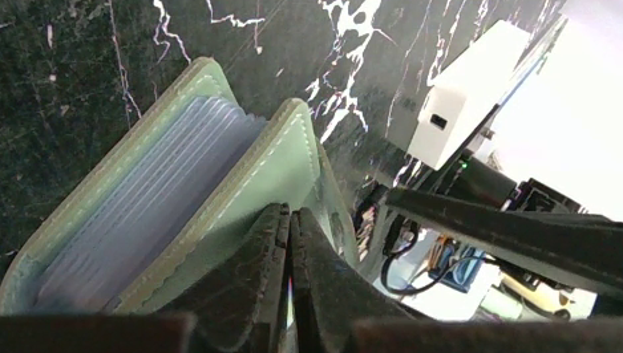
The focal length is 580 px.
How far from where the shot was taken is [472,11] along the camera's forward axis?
0.315m

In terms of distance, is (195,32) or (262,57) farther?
(262,57)

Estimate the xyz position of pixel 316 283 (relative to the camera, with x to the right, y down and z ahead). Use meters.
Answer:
(0.001, 0.017, 0.092)

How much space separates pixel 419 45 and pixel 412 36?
18 mm

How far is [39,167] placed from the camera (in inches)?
4.23

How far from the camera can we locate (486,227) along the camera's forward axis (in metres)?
0.152

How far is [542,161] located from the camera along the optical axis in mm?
837

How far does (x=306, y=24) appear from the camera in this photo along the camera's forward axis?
163mm

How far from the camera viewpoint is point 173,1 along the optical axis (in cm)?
11.2

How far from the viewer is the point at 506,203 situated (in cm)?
53.4

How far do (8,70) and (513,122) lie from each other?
800 mm

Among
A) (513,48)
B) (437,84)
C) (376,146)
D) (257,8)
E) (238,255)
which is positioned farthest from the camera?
(513,48)

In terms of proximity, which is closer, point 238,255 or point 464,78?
point 238,255

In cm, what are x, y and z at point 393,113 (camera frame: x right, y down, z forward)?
(4.2, -3.3, 29.7)

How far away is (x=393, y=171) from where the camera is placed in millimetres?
377

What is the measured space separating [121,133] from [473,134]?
496mm

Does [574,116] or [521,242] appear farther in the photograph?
[574,116]

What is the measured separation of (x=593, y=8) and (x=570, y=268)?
0.633 meters

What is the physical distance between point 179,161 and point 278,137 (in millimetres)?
22

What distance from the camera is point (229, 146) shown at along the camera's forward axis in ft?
0.415

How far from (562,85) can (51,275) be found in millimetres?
756

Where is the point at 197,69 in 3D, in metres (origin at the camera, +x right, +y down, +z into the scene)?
(-0.026, -0.025, 0.130)

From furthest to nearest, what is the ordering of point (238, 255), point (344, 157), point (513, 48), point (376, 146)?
point (513, 48) > point (376, 146) > point (344, 157) > point (238, 255)
